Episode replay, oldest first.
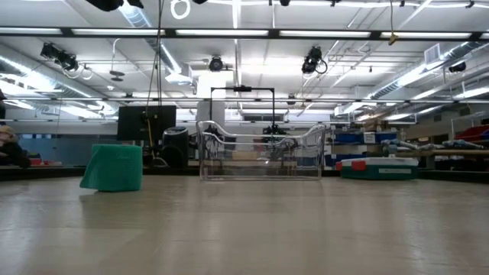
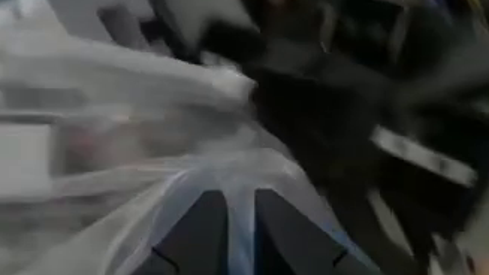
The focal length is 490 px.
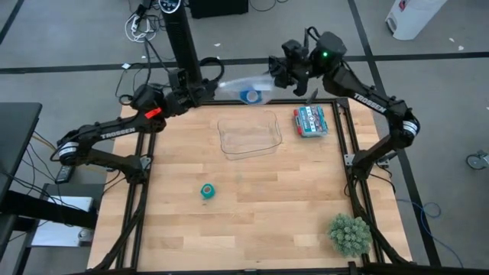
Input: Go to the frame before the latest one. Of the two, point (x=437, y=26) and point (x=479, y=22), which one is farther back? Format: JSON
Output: {"value": "point (x=479, y=22)"}
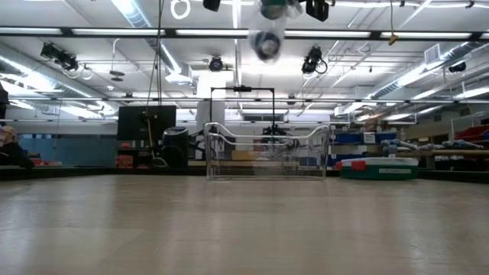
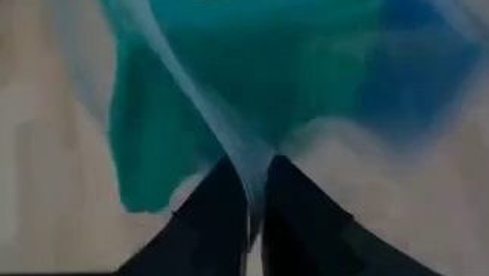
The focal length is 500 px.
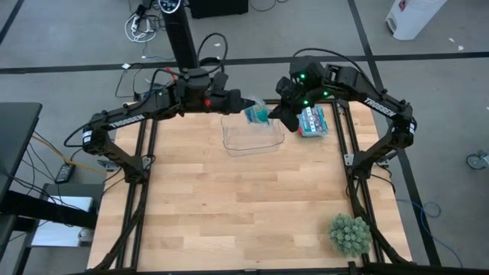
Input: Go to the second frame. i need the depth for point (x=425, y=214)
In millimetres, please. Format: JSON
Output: {"value_mm": 247}
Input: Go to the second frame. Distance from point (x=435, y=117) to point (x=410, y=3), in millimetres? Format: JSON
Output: {"value_mm": 74}
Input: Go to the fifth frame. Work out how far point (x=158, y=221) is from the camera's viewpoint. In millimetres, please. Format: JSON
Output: {"value_mm": 487}
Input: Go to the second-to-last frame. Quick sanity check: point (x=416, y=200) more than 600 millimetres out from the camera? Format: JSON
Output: {"value": false}
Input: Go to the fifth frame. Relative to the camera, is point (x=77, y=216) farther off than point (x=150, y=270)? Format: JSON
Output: {"value": true}
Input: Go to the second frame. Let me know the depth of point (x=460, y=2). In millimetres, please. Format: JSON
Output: {"value_mm": 1251}
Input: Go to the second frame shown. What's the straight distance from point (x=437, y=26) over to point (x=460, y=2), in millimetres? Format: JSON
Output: {"value_mm": 1093}
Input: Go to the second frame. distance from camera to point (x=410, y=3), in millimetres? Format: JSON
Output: {"value_mm": 289}
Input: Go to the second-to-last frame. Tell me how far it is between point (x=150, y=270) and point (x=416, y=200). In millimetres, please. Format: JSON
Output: {"value_mm": 405}
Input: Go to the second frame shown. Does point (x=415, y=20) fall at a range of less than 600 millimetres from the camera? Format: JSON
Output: {"value": true}
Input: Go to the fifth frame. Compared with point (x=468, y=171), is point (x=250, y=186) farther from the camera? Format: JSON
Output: {"value": false}
